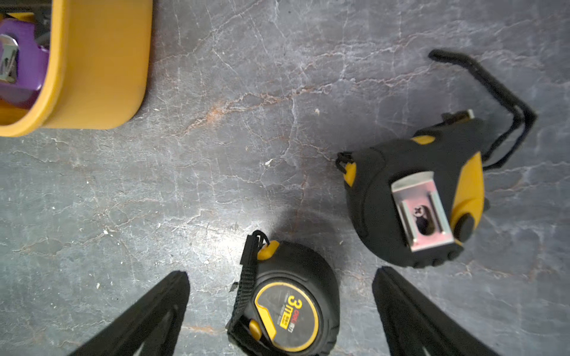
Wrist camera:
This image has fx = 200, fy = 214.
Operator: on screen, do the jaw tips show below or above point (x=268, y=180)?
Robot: In the picture, the jaw tips are below point (x=268, y=180).
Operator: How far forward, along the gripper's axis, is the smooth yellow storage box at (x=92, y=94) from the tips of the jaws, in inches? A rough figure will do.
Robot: The smooth yellow storage box at (x=92, y=94) is 3 inches ahead.
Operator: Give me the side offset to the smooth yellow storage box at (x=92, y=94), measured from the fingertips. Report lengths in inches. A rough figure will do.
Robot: 5 inches to the left.
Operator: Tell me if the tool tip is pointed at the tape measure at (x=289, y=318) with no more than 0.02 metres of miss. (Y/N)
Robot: N.
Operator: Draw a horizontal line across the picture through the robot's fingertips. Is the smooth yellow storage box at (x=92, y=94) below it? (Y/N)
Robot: N.
